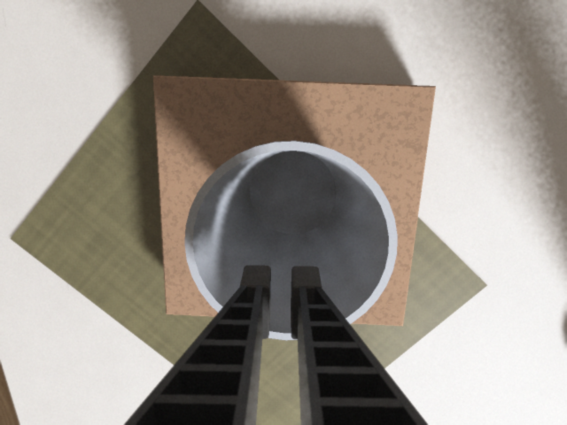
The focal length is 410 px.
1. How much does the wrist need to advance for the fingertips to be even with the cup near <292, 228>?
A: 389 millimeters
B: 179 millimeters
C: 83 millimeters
C
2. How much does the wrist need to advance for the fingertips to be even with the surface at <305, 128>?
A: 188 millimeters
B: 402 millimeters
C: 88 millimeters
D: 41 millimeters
C
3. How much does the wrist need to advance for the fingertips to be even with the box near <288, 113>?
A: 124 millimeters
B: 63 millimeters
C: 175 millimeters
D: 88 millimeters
D
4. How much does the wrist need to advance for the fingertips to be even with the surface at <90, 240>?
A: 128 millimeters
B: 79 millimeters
A
